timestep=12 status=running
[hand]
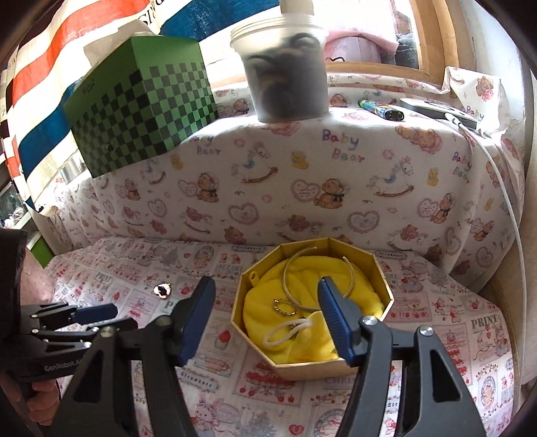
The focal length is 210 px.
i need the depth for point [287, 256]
20.2 centimetres
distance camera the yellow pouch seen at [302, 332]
11.3 centimetres
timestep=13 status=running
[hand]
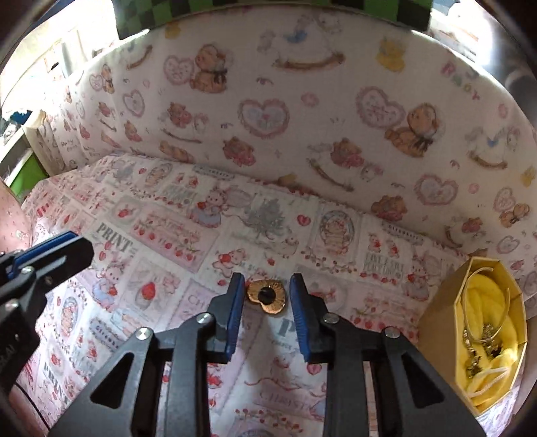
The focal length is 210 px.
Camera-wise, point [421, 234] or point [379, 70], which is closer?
Point [379, 70]
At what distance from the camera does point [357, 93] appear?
8.6 centimetres
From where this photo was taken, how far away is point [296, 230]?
14.7 centimetres
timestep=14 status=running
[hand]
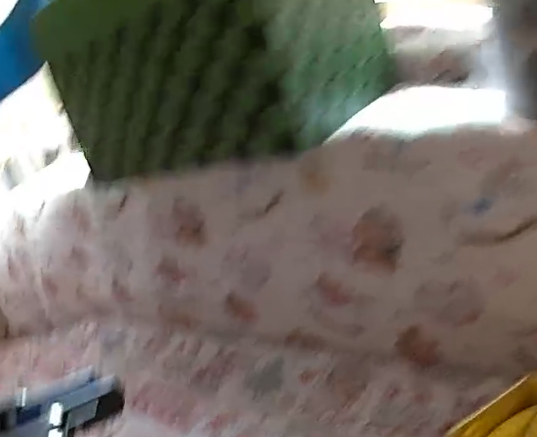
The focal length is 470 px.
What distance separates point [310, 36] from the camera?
21.4 centimetres
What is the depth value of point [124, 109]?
25.5 centimetres
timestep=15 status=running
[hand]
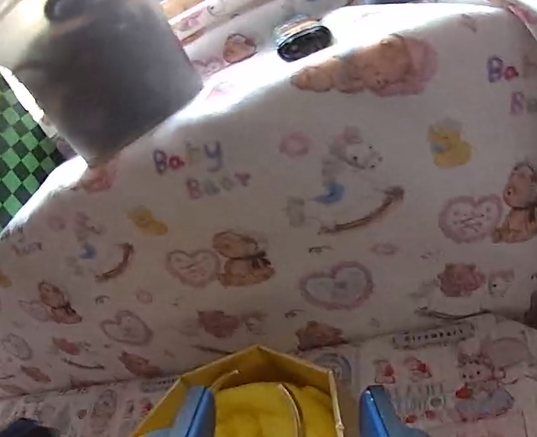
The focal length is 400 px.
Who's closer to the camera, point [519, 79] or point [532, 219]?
Point [519, 79]
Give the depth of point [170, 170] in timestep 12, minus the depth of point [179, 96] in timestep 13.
8.8 centimetres
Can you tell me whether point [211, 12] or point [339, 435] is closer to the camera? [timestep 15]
Point [339, 435]
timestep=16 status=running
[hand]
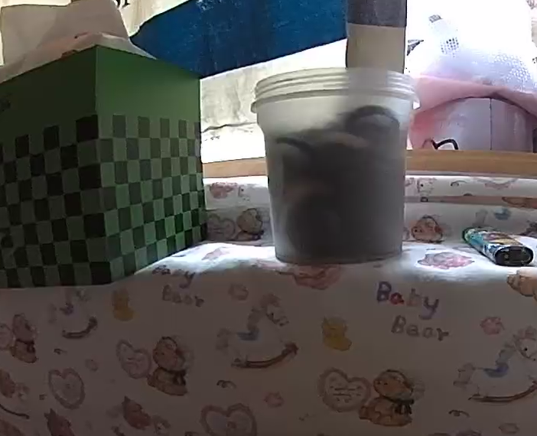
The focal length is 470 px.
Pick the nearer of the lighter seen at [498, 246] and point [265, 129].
The lighter seen at [498, 246]
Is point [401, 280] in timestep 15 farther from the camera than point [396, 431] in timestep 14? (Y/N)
N
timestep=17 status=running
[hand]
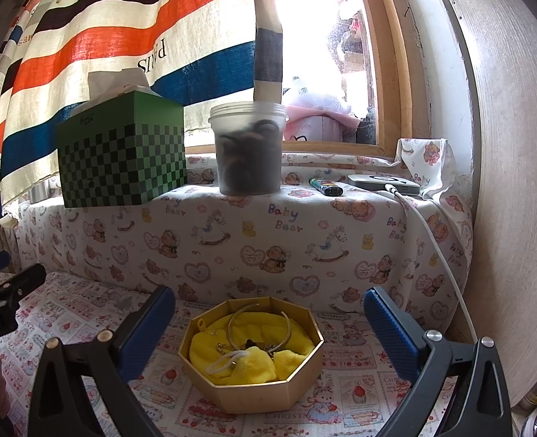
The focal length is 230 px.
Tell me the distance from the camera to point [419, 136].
28.9 centimetres
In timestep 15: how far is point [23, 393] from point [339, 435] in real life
35.2 centimetres
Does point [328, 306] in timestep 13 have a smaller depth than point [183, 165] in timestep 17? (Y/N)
Y
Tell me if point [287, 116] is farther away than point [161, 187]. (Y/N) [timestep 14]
N
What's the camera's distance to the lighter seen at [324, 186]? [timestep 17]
24.2 centimetres
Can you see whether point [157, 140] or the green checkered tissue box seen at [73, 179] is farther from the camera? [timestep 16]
Point [157, 140]
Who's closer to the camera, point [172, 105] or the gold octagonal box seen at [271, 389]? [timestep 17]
The gold octagonal box seen at [271, 389]
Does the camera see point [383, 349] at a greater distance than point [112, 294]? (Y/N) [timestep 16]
N
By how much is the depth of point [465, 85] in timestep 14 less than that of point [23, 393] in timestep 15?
5.5 centimetres
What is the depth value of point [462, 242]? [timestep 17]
18.4 centimetres
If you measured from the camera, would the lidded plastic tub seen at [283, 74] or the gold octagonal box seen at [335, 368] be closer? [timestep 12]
The gold octagonal box
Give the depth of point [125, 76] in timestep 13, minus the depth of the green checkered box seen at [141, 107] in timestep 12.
-3.0 centimetres
